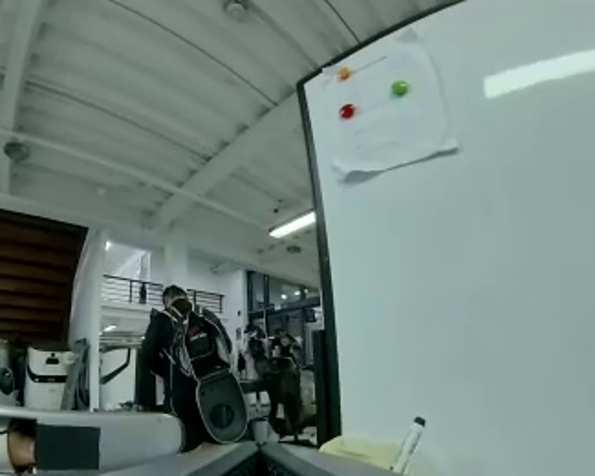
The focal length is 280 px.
Do you see a marker anywhere?
Answer: Yes.
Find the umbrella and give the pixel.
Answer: Umbrella not visible.
Is it more than 2000 mm from the camera to point (301, 264)?
Answer: Yes.
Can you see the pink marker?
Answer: No.
